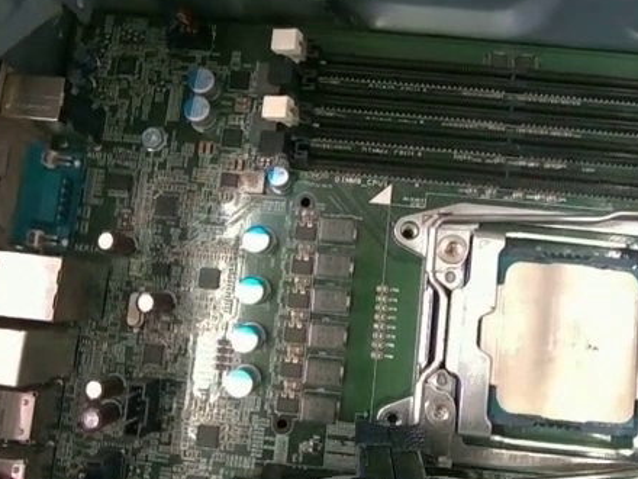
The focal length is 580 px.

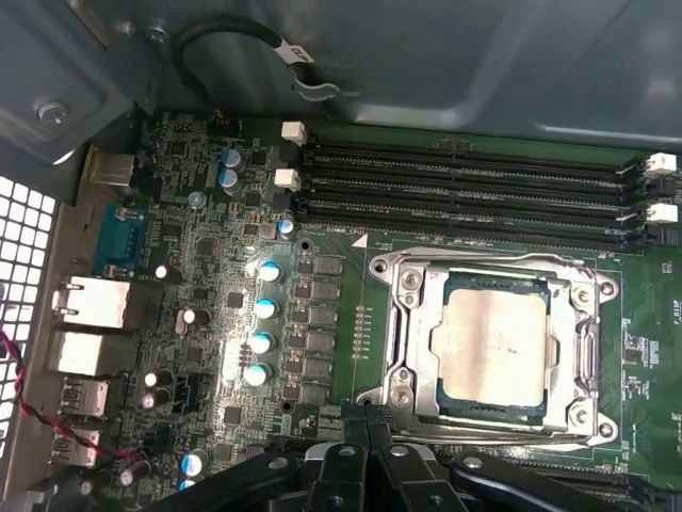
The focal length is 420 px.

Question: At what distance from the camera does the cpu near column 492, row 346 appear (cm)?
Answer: 16.6

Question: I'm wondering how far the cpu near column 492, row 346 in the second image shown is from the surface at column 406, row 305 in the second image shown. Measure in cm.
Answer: 3.7

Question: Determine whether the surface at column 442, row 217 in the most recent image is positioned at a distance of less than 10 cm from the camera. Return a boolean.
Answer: False

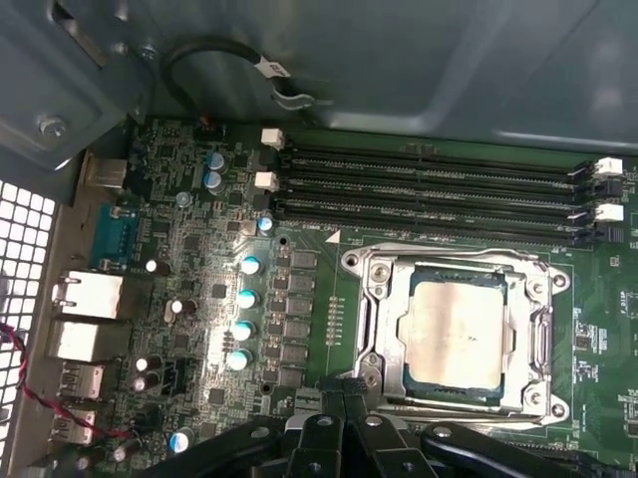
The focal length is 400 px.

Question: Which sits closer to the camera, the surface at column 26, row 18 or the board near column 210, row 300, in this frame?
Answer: surface at column 26, row 18

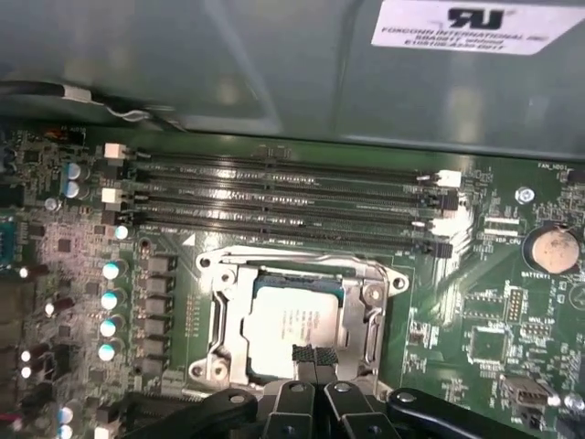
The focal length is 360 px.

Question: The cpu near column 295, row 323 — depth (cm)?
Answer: 17.1

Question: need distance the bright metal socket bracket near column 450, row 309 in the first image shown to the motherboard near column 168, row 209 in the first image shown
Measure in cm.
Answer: 9.2

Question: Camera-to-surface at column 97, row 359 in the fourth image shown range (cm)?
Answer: 18.9

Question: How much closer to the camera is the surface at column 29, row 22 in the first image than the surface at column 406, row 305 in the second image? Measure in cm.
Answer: 3.7

